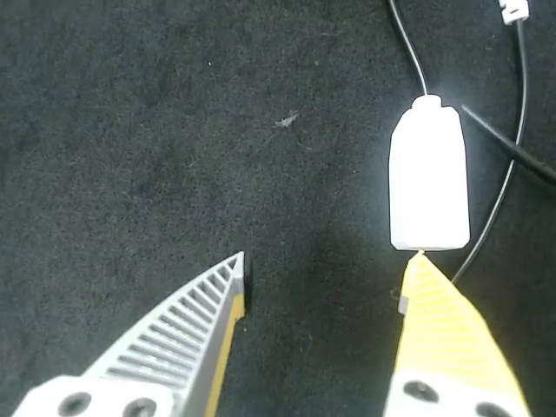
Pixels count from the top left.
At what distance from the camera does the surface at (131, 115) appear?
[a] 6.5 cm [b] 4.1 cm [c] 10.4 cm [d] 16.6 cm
d

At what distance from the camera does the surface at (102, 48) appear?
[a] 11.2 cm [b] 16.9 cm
b

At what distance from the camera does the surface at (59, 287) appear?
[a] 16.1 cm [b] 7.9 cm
a

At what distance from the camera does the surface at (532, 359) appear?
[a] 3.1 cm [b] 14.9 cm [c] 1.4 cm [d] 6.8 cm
b

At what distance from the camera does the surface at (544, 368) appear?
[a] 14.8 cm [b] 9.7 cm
a

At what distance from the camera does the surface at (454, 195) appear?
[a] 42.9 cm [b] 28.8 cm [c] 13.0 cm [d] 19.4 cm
c

